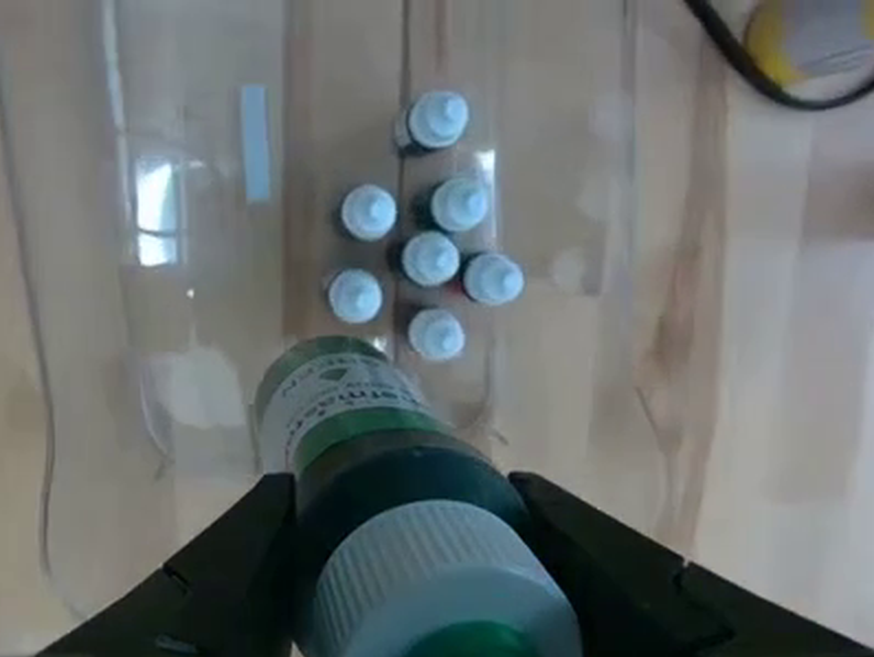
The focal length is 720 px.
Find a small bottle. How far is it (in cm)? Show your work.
Location: (431, 124)
Opposite edges: (432, 93), (432, 152)
Span in the image = 152 - 93 = 59 px
Physical span: about 1.8 cm
Distance from the camera = focal length * physical span / span in the image = 720 * 1.8 / 59 = 22.0 cm
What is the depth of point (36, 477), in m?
0.277
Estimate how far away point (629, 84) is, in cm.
27.6
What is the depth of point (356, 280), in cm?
23.8
